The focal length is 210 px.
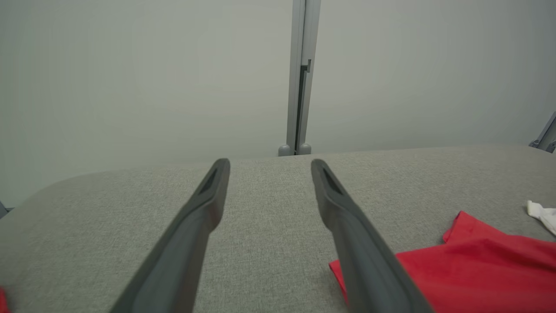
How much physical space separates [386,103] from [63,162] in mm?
1025

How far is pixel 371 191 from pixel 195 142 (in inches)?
20.78

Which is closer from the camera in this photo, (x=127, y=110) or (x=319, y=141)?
(x=127, y=110)

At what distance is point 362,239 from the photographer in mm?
65

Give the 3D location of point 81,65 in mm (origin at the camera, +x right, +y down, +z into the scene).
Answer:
(-487, -214, 511)

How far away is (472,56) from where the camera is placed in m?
0.623

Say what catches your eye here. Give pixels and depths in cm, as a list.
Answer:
- red hem (468,269): 18.4 cm

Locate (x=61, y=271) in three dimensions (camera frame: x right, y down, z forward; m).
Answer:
(-0.220, 0.123, 0.205)

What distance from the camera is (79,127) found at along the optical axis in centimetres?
58.6

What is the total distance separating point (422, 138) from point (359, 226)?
2.796 ft

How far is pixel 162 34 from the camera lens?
504 millimetres

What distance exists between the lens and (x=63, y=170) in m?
0.646

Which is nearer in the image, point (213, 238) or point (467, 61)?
point (213, 238)

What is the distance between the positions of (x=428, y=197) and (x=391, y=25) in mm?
489

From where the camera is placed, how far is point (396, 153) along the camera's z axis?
1.421 feet

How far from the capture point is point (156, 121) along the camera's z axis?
0.608m

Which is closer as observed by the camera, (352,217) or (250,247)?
(352,217)

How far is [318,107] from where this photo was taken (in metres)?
0.654
